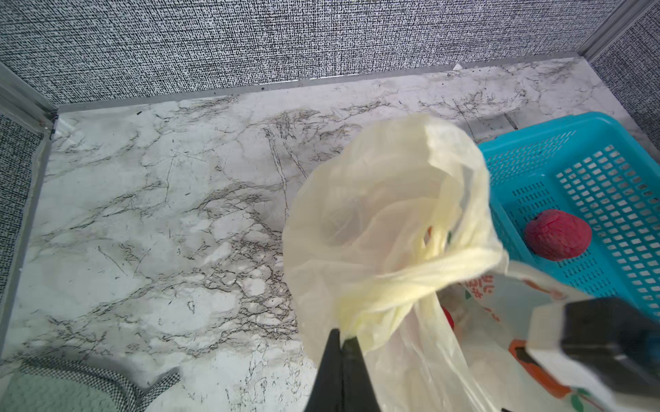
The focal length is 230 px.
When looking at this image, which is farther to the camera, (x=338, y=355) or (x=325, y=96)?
(x=325, y=96)

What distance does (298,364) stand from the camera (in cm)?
28.4

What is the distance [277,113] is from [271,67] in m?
0.099

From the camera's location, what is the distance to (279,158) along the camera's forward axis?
0.383 metres

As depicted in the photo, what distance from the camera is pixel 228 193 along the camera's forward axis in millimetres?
354

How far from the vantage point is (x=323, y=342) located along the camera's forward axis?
0.135 metres

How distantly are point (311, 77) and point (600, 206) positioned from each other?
54.0 cm

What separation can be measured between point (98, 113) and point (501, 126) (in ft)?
2.360

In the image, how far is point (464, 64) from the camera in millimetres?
510

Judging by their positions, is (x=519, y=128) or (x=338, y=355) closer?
(x=338, y=355)

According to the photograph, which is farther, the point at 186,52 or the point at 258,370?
the point at 186,52

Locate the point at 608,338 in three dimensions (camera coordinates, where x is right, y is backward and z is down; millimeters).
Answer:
(123, -104, 54)

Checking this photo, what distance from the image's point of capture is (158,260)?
1.022 feet

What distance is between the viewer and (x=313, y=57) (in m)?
0.445

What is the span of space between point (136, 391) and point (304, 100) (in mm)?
451

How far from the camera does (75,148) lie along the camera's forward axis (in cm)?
35.7

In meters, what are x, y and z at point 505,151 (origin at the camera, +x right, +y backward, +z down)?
(0.236, -0.324, -0.076)
